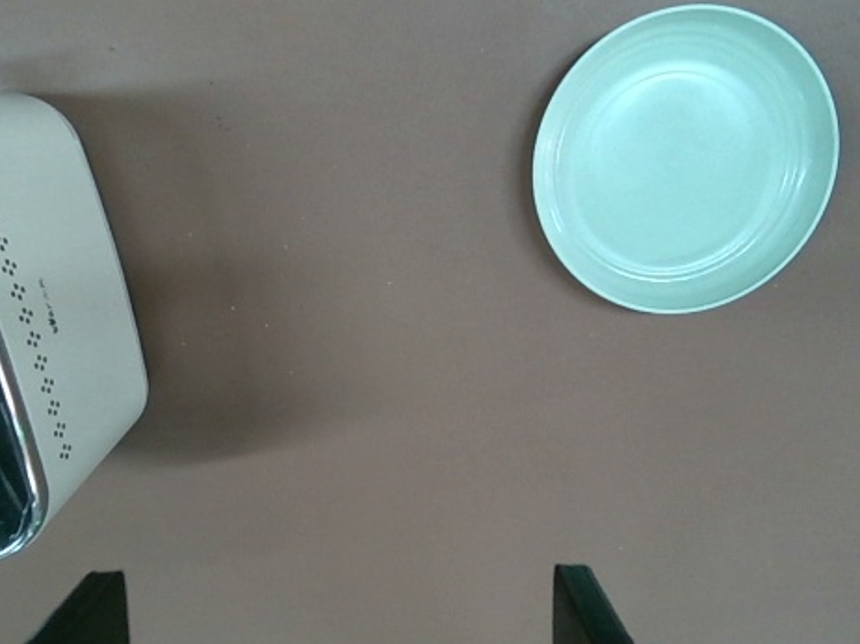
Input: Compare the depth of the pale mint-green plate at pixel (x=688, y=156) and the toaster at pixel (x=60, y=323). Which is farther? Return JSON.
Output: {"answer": "pale mint-green plate"}
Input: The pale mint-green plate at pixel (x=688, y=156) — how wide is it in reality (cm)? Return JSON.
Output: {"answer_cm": 20.1}
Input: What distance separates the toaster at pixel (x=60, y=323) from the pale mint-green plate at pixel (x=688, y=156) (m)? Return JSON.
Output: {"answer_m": 0.411}
